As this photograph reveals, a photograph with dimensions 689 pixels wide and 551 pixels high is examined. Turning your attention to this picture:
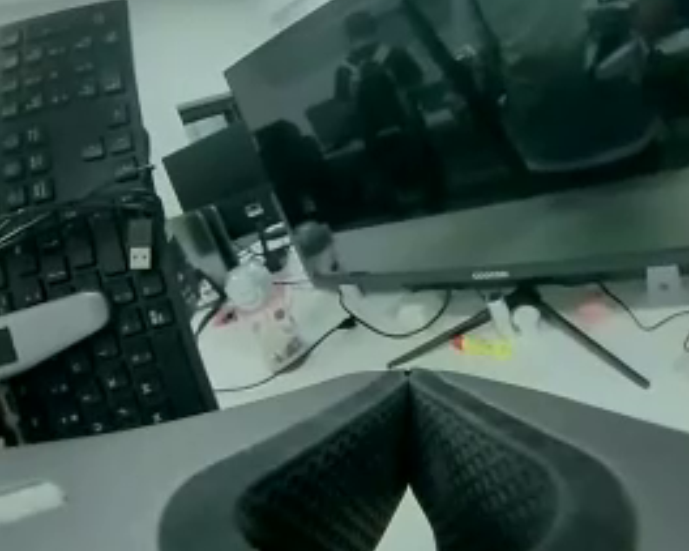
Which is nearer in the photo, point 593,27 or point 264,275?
point 593,27

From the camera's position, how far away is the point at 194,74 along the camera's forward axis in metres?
3.25

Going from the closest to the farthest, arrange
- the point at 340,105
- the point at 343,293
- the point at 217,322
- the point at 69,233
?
1. the point at 69,233
2. the point at 340,105
3. the point at 343,293
4. the point at 217,322

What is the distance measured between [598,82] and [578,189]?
0.341 feet

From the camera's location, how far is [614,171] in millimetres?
292

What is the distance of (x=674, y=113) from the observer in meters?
0.23

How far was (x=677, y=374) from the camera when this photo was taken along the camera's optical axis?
30.8cm

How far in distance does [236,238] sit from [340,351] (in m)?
0.84

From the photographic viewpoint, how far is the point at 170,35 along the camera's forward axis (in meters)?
3.06

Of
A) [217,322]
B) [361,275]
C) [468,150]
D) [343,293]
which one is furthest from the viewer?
[217,322]

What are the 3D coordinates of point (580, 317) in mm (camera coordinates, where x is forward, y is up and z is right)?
(441, -63, 285)

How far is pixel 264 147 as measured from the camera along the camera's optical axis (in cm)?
56.7

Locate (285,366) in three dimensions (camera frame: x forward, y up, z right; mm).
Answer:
(677, -151, -97)

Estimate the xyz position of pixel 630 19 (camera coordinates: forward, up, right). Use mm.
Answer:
(213, 191, 223)

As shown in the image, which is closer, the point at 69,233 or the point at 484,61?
the point at 69,233

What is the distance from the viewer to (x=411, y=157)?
1.373ft

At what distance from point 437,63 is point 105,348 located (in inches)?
14.06

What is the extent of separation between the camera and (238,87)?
1.753 ft

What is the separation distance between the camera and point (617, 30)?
22.4 cm

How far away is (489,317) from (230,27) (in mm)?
4016

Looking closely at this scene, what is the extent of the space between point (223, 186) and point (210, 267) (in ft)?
0.97

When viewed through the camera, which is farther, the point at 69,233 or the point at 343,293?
the point at 343,293

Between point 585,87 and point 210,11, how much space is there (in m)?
4.09
